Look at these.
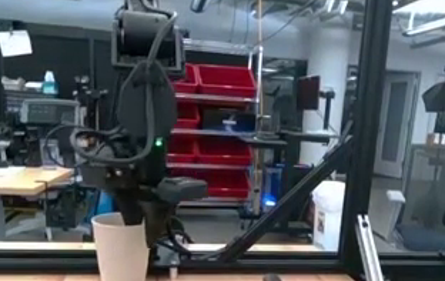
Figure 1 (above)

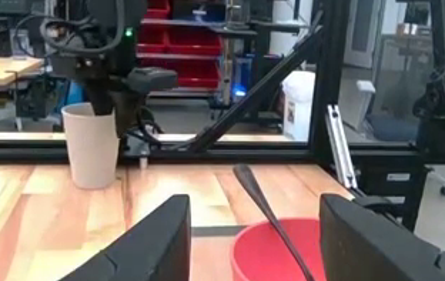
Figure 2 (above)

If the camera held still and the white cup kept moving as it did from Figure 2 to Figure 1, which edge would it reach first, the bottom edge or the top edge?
The bottom edge.
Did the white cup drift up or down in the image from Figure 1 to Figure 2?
Up.
